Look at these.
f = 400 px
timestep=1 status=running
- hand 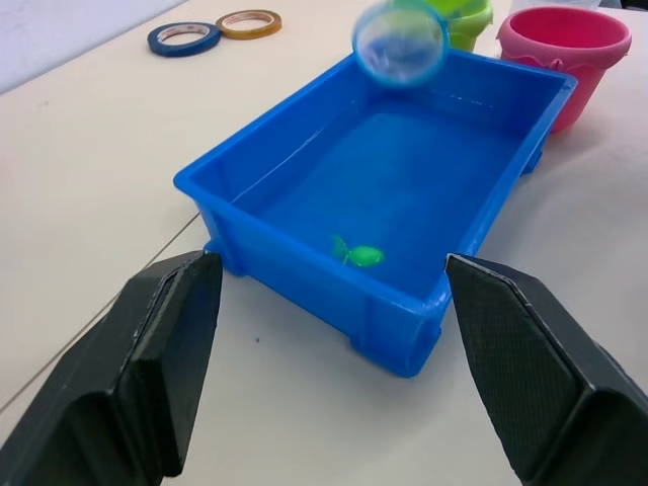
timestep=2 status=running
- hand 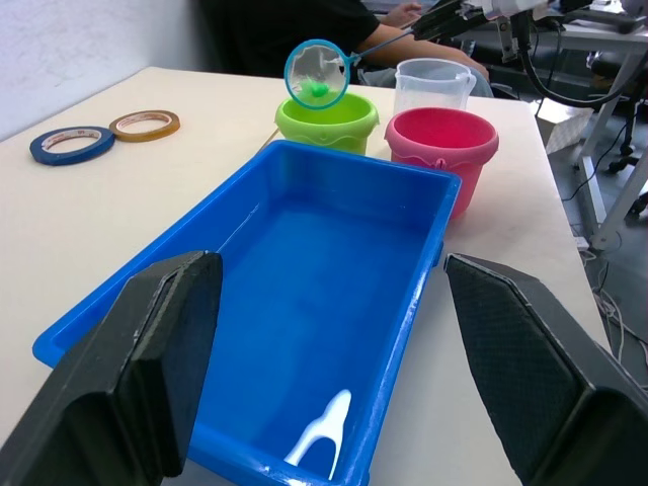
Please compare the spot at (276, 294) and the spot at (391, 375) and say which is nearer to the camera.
Between the spot at (276, 294) and the spot at (391, 375), the one that comes first in depth is the spot at (391, 375).
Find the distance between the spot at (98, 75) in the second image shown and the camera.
Relative to the camera, the spot at (98, 75) in the second image shown sits at a depth of 28.2 inches.
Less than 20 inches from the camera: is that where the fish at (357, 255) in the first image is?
yes
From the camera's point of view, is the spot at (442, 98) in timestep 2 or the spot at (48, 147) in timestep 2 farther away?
Between the spot at (48, 147) in timestep 2 and the spot at (442, 98) in timestep 2, the more distant from the lens is the spot at (48, 147) in timestep 2.
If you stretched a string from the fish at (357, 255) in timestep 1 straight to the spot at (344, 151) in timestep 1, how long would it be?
The direct distance between the fish at (357, 255) in timestep 1 and the spot at (344, 151) in timestep 1 works out to 5.0 inches.
